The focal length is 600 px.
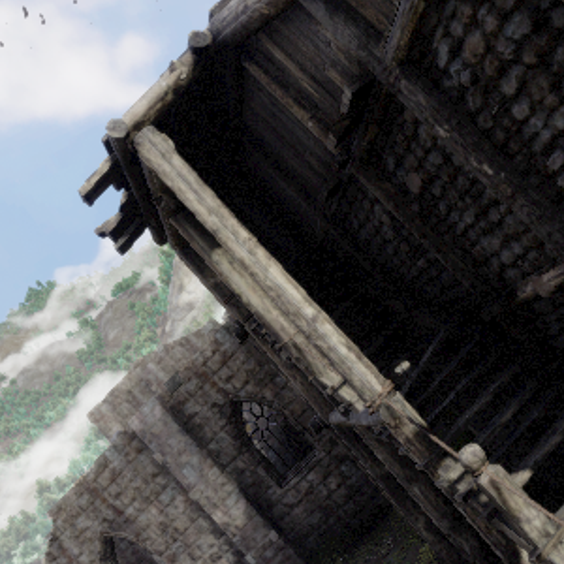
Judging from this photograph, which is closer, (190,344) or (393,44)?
(393,44)

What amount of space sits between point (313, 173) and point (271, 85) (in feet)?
6.13

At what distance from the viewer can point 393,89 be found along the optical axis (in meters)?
6.40

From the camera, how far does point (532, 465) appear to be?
22.4 feet

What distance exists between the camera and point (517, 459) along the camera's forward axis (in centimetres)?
1188

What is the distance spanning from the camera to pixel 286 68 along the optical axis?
8.45 m

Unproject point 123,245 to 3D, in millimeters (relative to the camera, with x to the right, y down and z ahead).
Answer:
(-3155, -765, 12222)

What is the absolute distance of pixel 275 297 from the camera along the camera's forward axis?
27.1 feet

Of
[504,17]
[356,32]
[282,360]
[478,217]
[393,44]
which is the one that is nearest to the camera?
[504,17]

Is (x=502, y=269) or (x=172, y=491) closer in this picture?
(x=502, y=269)

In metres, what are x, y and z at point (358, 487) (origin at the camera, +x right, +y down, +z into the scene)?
(2.39, 6.30, 18.72)

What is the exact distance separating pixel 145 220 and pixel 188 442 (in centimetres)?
968

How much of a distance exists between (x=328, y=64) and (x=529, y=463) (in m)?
5.40

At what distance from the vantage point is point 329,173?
31.5ft

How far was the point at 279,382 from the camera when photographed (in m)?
19.1

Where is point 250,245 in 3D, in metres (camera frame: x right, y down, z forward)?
(-0.41, -0.53, 8.39)

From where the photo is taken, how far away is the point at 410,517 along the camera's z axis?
12163 millimetres

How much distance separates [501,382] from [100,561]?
1794 cm

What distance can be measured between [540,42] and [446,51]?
1124 mm

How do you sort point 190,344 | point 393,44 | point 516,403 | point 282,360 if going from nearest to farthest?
point 393,44
point 516,403
point 282,360
point 190,344

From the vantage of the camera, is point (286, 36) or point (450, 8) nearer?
point (450, 8)

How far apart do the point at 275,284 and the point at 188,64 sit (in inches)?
145

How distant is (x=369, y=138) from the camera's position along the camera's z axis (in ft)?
25.3
